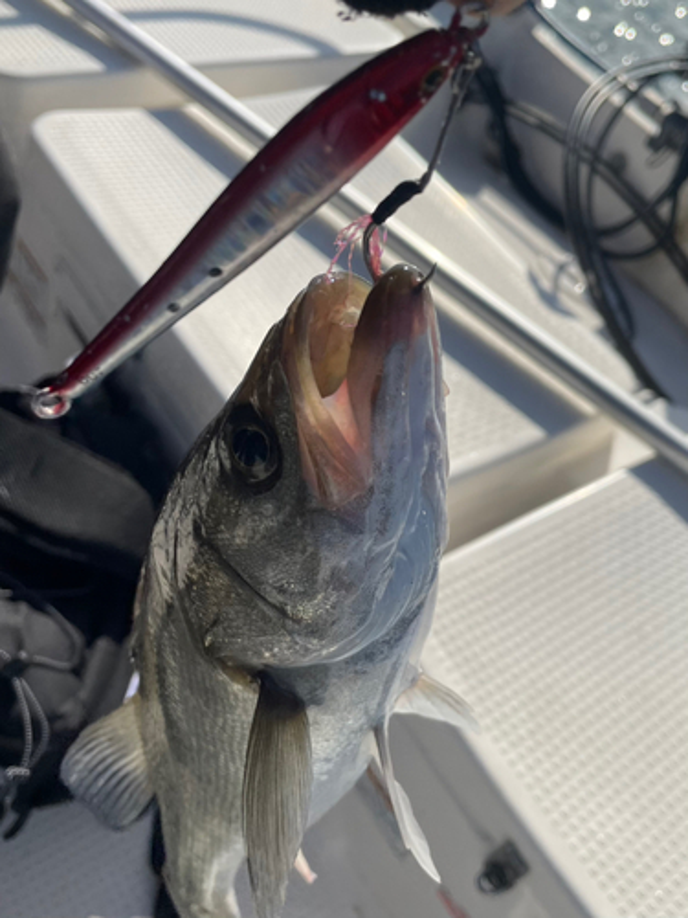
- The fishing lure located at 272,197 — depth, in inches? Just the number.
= 9.7
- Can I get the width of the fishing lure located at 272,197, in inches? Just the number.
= 0.7
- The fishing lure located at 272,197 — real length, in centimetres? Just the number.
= 13.5
